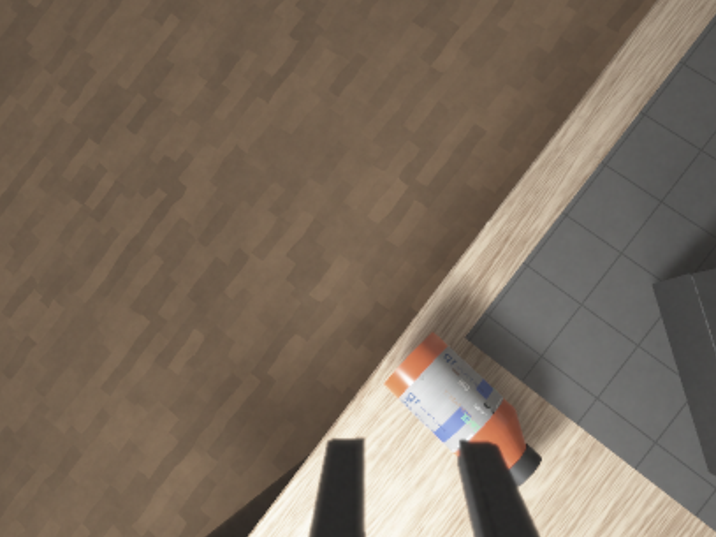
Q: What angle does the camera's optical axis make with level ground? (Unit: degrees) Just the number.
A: 78
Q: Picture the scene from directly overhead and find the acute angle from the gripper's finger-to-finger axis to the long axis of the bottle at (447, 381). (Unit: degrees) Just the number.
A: 42
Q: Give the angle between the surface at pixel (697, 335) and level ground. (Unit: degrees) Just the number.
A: 90
